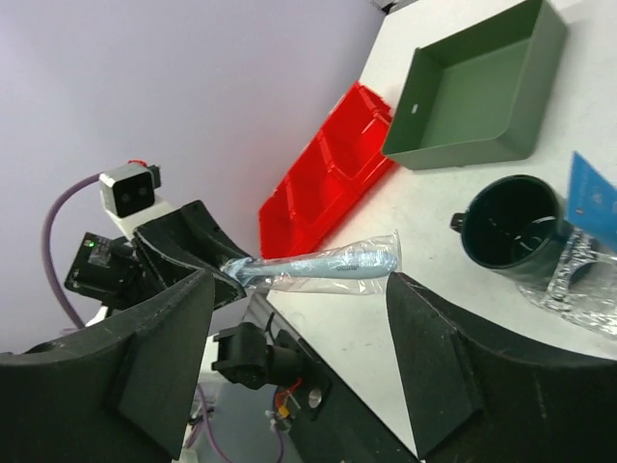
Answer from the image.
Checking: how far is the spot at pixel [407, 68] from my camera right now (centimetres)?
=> 71.2
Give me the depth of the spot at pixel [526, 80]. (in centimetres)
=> 41.6
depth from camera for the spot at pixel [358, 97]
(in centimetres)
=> 70.6
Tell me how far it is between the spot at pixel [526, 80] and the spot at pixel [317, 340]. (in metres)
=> 0.481
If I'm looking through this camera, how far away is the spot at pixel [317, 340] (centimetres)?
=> 65.1
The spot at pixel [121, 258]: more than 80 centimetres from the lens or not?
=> no
